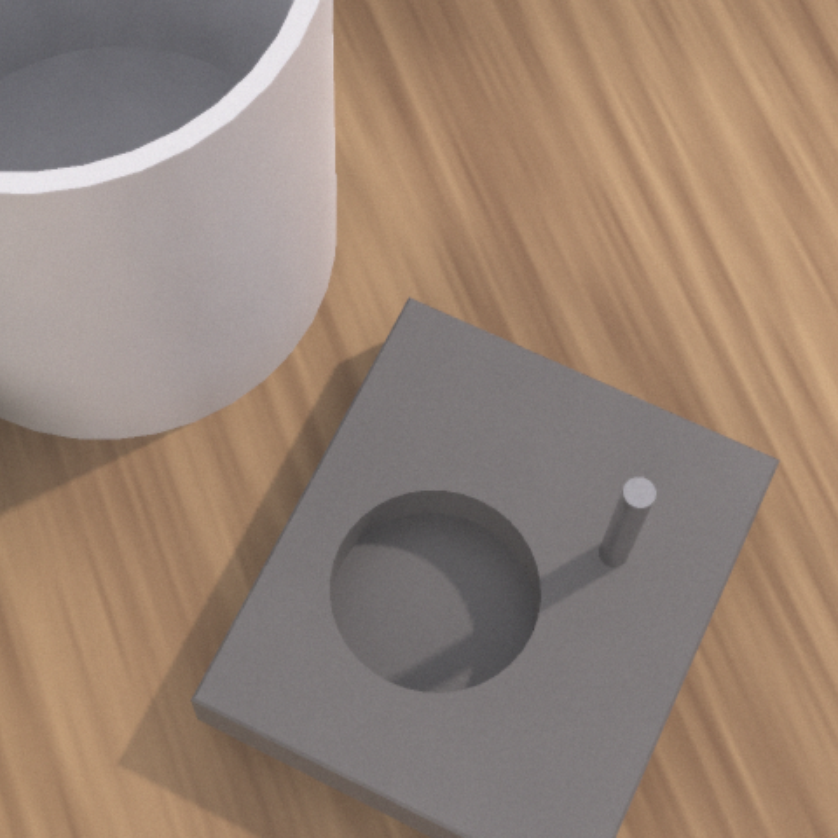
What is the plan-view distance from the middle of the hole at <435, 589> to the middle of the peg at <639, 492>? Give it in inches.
about 1.1 inches
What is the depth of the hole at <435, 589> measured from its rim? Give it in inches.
about 0.4 inches
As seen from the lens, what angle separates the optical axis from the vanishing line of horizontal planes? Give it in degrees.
about 67 degrees
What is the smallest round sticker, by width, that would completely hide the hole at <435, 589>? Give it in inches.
about 1.2 inches
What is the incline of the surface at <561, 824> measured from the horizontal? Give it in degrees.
about 0 degrees
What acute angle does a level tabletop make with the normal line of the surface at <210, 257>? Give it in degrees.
about 0 degrees
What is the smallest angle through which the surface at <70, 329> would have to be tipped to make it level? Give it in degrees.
about 90 degrees
